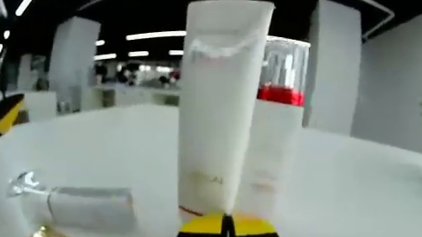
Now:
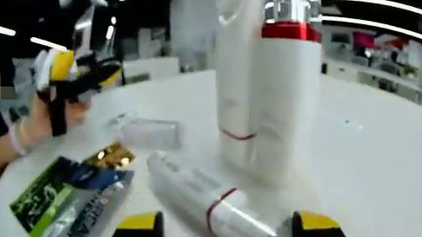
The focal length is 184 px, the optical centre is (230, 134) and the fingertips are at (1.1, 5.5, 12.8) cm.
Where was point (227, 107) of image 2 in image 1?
[209, 178]
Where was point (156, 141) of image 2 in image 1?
[108, 221]
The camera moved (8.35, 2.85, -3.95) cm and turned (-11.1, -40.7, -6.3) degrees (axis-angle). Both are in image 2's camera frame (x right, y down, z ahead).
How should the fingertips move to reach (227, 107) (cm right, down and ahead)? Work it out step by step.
Same point in image 1: (209, 178)
Lens distortion: small
With the camera's turn undone = (209, 178) rotated by (11.1, 40.7, 6.3) degrees = (350, 150)
Parallax in x = 350 − 227 = 123 px
Pixels from centre = 350 − 230 = 120 px
Depth = (focal length × move right − pixels from centre × move ahead) / parallax = (184 × 8.35 − 120 × (-3.95)) / 123 = (1536.4 − (-474)) / 123 = 2010.4 / 123 = 16.3 cm
Right of the camera = (x − centre x) × depth / focal length = (227 − 230) × 16.3 / 184 = -0.3 cm
Down from the camera = (y − centre y) × depth / focal length = (107 − 134) × 16.3 / 184 = -2.4 cm
Offset = (right, down, depth) − fingertips = (-0.3, -2.4, 16.3) − (1.1, 5.5, 12.8) = (-1.4, -7.9, 3.5) cm
Between the fingers? no
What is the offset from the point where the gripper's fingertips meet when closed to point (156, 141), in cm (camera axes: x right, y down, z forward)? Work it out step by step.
Same point in image 1: (108, 221)
Lens distortion: too large to triangulate
Estimated depth ≈ 21.2 cm
Right of the camera ≈ -9.0 cm
Down from the camera ≈ 0.9 cm
Offset = (right, down, depth) − fingertips = (-9.0, 0.9, 21.2) − (1.1, 5.5, 12.8) = (-10.1, -4.6, 8.4) cm
Between the fingers? no
